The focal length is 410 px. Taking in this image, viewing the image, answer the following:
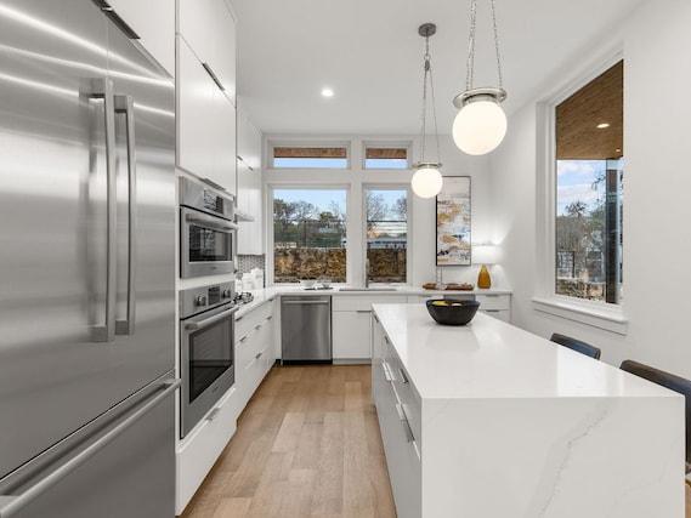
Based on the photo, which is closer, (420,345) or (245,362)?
(420,345)

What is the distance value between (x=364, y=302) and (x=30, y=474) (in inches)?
161

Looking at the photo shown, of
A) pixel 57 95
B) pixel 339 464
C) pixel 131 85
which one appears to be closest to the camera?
pixel 57 95

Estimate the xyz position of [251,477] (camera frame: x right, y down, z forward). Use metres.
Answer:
(-0.54, 1.27, 2.39)

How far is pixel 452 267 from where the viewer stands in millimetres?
5379

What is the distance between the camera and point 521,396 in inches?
46.0

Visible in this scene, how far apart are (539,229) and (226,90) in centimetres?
319

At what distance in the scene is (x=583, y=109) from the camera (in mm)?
3539

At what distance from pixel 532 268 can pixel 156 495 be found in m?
3.82

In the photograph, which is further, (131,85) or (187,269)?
(187,269)

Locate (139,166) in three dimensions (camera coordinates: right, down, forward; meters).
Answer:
(-0.70, -0.31, 1.42)

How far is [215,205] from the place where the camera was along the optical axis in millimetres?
2375

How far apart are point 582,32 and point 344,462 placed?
11.3ft

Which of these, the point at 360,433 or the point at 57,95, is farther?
the point at 360,433

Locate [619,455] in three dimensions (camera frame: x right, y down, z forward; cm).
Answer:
(80, 57, 115)

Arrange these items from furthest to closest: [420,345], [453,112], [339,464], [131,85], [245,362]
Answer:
[453,112], [245,362], [339,464], [420,345], [131,85]

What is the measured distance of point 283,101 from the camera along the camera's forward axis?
4.26 metres

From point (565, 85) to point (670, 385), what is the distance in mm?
3036

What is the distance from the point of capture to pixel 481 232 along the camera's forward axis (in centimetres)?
535

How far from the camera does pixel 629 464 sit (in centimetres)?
115

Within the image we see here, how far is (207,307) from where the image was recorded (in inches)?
85.7

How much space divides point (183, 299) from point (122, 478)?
0.78 meters

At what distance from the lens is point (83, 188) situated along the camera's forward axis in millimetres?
1075
